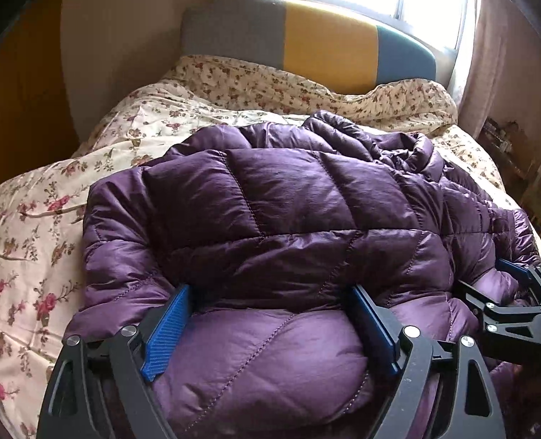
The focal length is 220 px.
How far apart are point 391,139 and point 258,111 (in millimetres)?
307

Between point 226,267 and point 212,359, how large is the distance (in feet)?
0.140

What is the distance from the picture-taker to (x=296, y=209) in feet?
0.348

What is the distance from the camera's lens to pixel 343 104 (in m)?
0.642

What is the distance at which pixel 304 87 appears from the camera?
2.068ft

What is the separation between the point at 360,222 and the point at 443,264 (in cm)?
7.6

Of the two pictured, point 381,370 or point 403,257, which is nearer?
point 381,370

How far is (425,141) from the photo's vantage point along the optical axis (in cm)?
21.9

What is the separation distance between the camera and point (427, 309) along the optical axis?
0.095 metres

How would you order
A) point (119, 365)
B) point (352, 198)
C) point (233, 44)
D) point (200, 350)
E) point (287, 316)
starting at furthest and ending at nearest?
point (233, 44)
point (352, 198)
point (287, 316)
point (200, 350)
point (119, 365)

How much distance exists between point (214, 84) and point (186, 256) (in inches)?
29.10

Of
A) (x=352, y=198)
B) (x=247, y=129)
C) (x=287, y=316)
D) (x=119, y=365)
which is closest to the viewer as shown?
(x=119, y=365)

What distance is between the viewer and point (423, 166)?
200 mm

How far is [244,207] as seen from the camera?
105 mm

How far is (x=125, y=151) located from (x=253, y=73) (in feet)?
1.944

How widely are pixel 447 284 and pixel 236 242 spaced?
143 millimetres

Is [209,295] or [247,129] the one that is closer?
[209,295]

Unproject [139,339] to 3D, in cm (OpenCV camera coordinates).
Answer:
(-4.7, 4.2, 5.9)

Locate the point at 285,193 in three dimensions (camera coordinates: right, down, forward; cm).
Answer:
(0.8, -1.3, 10.9)

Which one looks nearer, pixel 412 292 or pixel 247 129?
pixel 412 292

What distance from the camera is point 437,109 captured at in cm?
66.6

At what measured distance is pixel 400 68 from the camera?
641mm

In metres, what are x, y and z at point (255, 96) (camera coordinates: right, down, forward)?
(-0.053, -0.427, 0.672)
